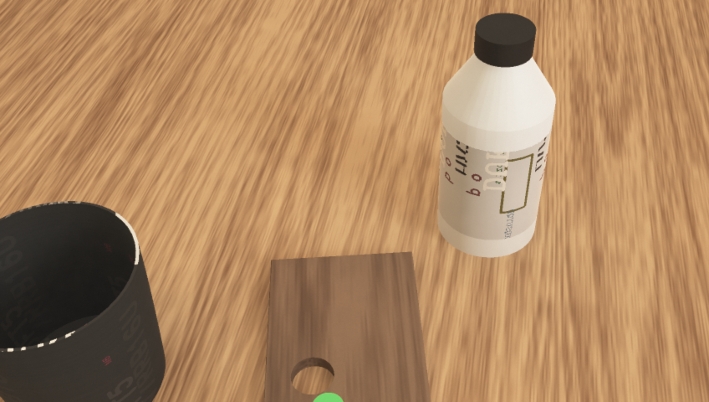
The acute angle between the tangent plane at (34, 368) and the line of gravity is 3°.
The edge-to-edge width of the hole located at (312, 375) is 0.02 m.
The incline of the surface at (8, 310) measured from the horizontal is 86°.
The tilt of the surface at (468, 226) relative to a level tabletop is 90°.
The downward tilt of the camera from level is 44°.
